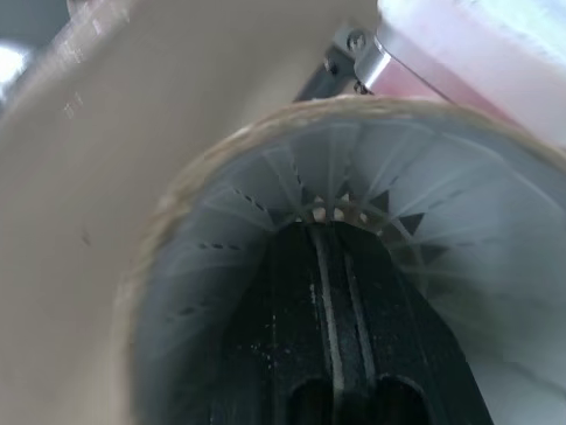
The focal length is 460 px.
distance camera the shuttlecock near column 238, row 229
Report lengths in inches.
Close to 3.3 in.

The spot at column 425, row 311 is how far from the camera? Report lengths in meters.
The spot at column 425, row 311 sits about 0.067 m away.

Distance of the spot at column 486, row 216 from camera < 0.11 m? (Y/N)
Y.

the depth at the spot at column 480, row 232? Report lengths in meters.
Estimated at 0.086 m.

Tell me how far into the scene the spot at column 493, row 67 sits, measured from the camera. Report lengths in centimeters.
About 8.0 cm.

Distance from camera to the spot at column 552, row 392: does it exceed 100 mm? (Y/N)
N.

